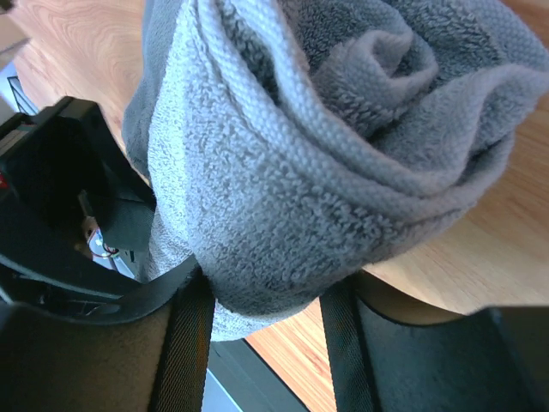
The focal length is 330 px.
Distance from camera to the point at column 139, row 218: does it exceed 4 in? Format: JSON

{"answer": true}

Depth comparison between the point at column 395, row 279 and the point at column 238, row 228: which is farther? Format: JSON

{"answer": "point at column 395, row 279"}

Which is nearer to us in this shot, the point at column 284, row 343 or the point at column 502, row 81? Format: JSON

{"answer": "point at column 502, row 81"}

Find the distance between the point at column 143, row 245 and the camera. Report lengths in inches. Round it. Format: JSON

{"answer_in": 9}

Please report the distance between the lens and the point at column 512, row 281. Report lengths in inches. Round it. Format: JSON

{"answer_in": 4}

